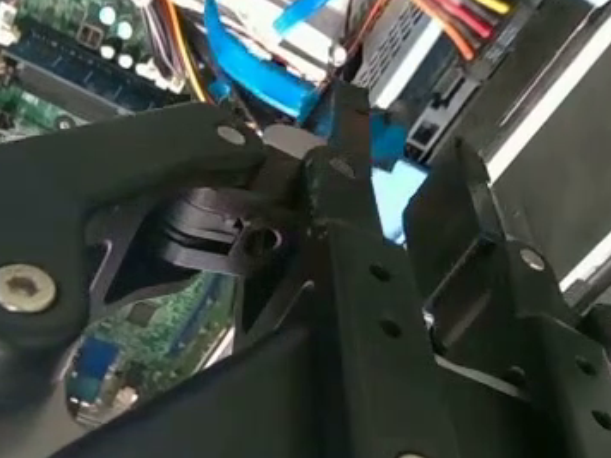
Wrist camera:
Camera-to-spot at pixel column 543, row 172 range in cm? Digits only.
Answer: 29.2
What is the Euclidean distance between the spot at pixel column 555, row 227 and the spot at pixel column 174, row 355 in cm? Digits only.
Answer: 28.0
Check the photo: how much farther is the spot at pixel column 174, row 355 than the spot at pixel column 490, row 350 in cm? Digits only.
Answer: 35.4
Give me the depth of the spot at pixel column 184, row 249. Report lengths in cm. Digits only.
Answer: 10.2
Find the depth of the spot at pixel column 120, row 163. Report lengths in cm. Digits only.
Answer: 9.1
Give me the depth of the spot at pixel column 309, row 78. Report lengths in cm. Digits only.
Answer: 34.6
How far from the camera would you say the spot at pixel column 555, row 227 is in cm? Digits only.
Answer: 26.4
